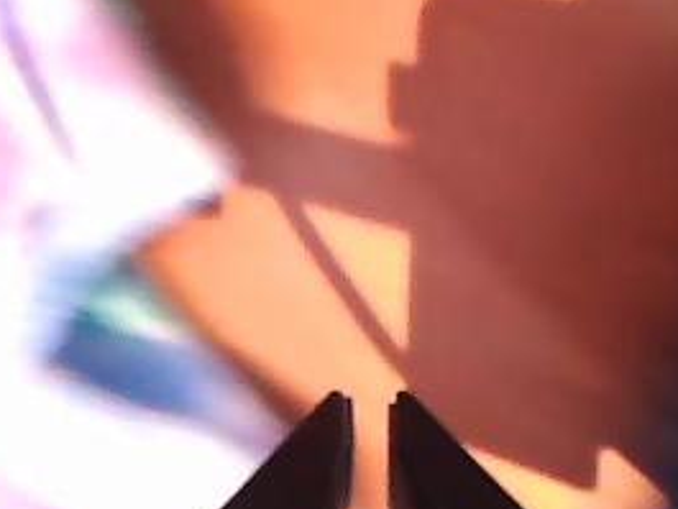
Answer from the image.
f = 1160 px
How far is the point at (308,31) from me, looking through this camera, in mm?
164 mm.
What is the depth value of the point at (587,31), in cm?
14.2 cm.
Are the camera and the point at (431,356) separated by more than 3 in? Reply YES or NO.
YES.
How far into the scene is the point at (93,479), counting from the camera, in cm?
18.2 cm.
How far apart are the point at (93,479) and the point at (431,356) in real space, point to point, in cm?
5.7 cm.
